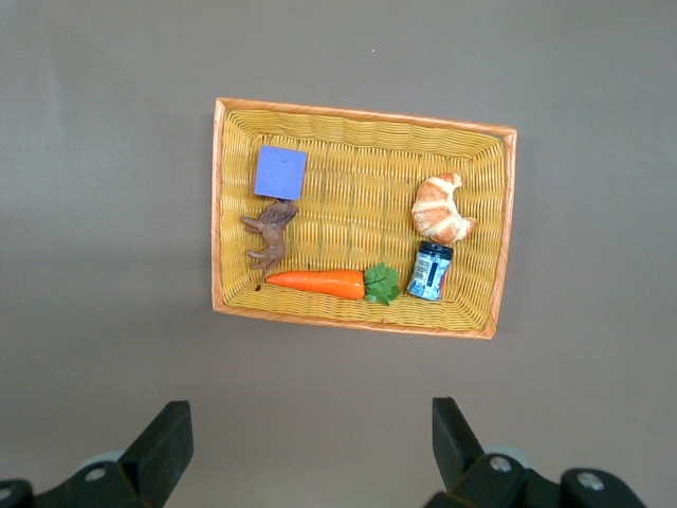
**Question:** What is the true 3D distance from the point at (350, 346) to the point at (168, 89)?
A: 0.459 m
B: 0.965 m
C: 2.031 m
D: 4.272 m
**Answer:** A: 0.459 m

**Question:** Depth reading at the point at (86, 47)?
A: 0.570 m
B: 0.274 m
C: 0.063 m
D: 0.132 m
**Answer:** A: 0.570 m

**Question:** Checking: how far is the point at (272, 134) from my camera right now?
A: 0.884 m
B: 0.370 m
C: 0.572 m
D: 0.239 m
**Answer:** C: 0.572 m

